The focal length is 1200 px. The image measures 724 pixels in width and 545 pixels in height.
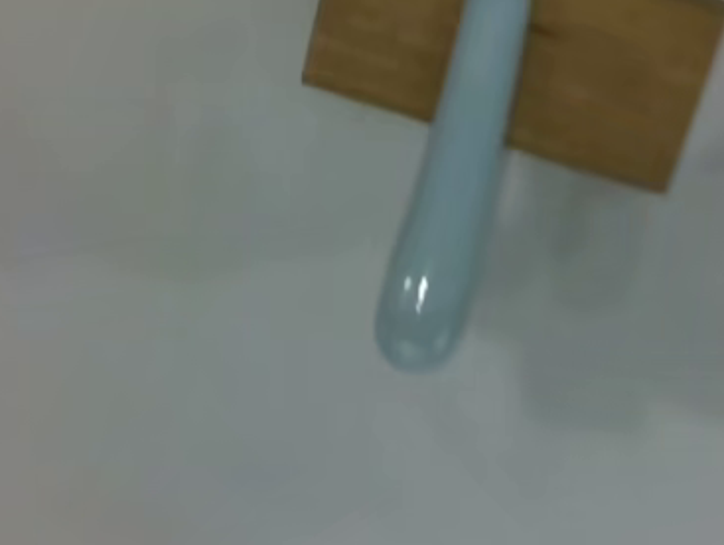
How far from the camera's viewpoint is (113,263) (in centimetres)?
21.3

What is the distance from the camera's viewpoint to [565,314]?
0.205 meters

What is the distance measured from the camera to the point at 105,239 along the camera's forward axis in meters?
0.212

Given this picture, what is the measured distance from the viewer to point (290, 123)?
202 millimetres

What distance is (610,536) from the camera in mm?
210

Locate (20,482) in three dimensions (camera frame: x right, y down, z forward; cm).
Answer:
(-6.4, 4.0, 22.6)

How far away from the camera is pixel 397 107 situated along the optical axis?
0.198 m

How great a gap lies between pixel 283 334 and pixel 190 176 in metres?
0.032

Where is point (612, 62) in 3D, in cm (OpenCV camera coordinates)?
(4.0, -3.3, 19.1)

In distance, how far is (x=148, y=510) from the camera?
0.224m

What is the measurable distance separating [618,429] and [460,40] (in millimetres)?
72

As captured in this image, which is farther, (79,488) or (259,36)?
(79,488)

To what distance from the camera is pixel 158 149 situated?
206 mm

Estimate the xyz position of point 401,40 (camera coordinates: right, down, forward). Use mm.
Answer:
(6, -37, 195)

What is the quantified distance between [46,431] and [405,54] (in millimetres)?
96

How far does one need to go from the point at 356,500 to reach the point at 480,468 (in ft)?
0.078

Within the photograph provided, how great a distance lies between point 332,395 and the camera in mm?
212

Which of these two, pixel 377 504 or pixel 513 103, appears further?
pixel 377 504

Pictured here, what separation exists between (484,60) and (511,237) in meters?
0.033

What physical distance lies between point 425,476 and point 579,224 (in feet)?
0.173
